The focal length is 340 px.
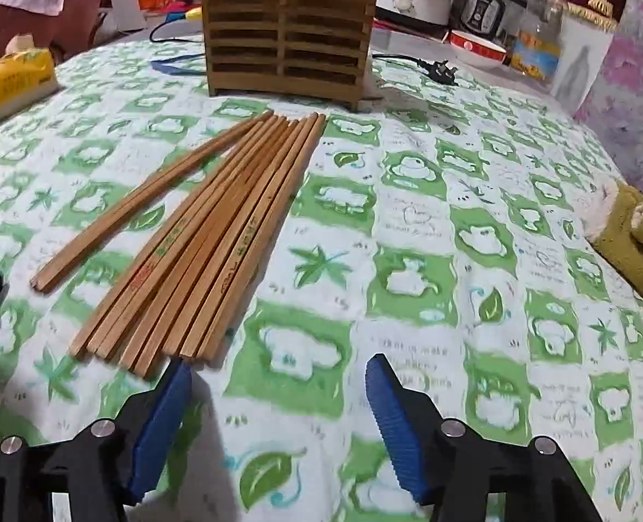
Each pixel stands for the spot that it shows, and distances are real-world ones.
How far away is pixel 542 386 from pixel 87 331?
0.208 m

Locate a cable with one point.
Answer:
(418, 62)

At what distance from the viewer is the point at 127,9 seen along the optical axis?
1.681 m

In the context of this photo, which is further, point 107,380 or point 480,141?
point 480,141

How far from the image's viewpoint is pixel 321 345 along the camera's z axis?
13.0 cm

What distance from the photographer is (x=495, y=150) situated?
0.268 meters

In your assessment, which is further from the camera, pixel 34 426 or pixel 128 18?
pixel 128 18

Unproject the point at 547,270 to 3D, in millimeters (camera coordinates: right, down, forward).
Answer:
(144, 4, 177)

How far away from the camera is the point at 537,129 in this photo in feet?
1.130

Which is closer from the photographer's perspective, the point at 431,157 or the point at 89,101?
the point at 431,157

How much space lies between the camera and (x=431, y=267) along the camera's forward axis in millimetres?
164

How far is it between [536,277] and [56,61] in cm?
219.5

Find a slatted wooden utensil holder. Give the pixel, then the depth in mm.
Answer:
[288, 53], 248 mm

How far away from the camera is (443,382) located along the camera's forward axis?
0.409 ft

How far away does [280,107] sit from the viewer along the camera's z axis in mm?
266

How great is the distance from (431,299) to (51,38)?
6.521 ft

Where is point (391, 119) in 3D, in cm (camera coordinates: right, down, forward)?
(6.3, -12.2, 27.0)

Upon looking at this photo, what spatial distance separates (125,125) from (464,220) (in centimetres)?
26.7

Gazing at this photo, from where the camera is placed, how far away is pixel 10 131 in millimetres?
225
